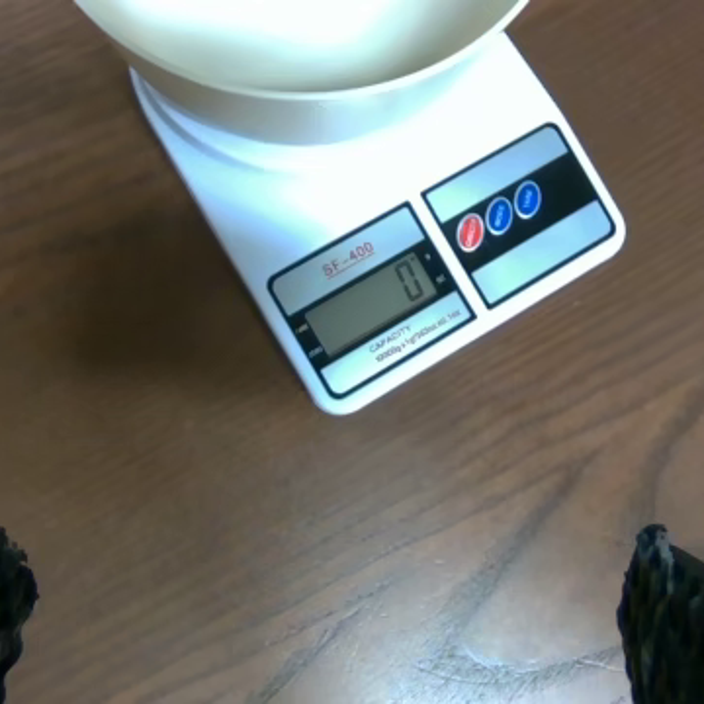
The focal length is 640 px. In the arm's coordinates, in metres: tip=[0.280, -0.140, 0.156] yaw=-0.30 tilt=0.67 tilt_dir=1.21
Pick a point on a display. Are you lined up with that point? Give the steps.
Display: at (397, 286)
Going straight down, the gripper lands at: (310, 524)
Offset right in the picture ~ 0.033 m
Offset up in the picture ~ 0.093 m
Picture right, in the arm's axes = (cos(yaw), sin(yaw)) = (cos(-0.30), sin(-0.30)) = (0.955, -0.296)
Picture up, in the arm's axes = (-sin(yaw), cos(yaw)) = (0.296, 0.955)
Move = offset right * picture right + offset up * picture up = 0.033 * (0.955, -0.296) + 0.093 * (0.296, 0.955) = (0.059, 0.079) m
New position = tip + move = (0.280, -0.140) + (0.059, 0.079) = (0.339, -0.061) m
Distance to move = sqrt(0.059**2 + 0.079**2) = 0.099 m
Lined up (within 0.02 m)? 0.099 >= 0.02, so no
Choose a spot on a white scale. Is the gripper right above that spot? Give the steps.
White scale: at (401, 233)
Going straight down, the gripper lands at: (310, 524)
Offset right in the picture ~ 0.035 m
Offset up in the picture ~ 0.114 m
Picture right, in the arm's axes = (cos(yaw), sin(yaw)) = (cos(-0.30), sin(-0.30)) = (0.955, -0.296)
Picture up, in the arm's axes = (-sin(yaw), cos(yaw)) = (0.296, 0.955)
Move = offset right * picture right + offset up * picture up = 0.035 * (0.955, -0.296) + 0.114 * (0.296, 0.955) = (0.067, 0.099) m
New position = tip + move = (0.280, -0.140) + (0.067, 0.099) = (0.347, -0.041) m
Distance to move = sqrt(0.067**2 + 0.099**2) = 0.120 m
Lined up (within 0.02 m)? 0.120 >= 0.02, so no
